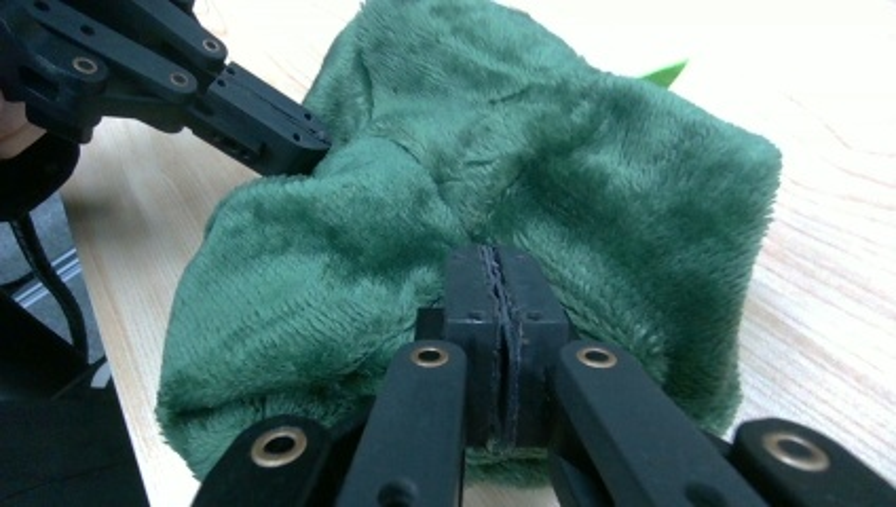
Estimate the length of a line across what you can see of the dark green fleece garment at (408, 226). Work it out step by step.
Actual size ≈ 13.0 cm
Edges: (204, 245), (772, 195)
Size in the image = sqrt((772 - 204)^2 + (245 - 195)^2) = 570 px
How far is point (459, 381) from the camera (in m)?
0.064
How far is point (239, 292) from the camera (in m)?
0.097
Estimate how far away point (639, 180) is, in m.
0.116
